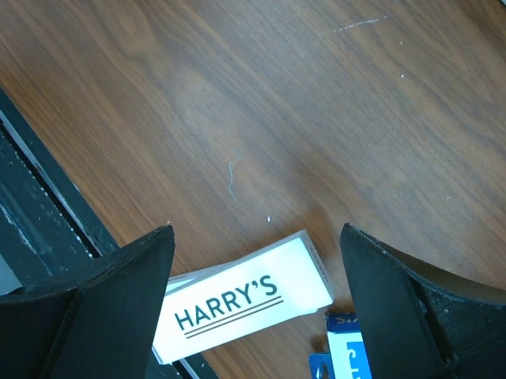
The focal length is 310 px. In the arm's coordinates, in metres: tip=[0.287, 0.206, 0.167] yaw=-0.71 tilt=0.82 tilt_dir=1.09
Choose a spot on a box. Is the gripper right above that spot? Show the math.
Box: pixel (213, 305)
Spot straight below the gripper: (295, 200)
Gap right in the image ≈ -0.059 m
Gap up in the image ≈ -0.082 m
Image right, in the arm's axes = (cos(yaw), sin(yaw)) = (cos(-0.71), sin(-0.71)) = (0.758, -0.652)
Image up, in the arm's axes = (-sin(yaw), cos(yaw)) = (0.652, 0.758)
Move = gap right × image right + gap up × image up = -0.059 × (0.758, -0.652) + (-0.082) × (0.652, 0.758) = (-0.098, -0.024) m
Goal = tip + move = (0.287, 0.206) + (-0.098, -0.024) = (0.189, 0.182) m
Length of the move = √((-0.098)² + (-0.024)²) = 0.101 m
Lined up (within 0.02 m)? 0.101 ≥ 0.02, so no
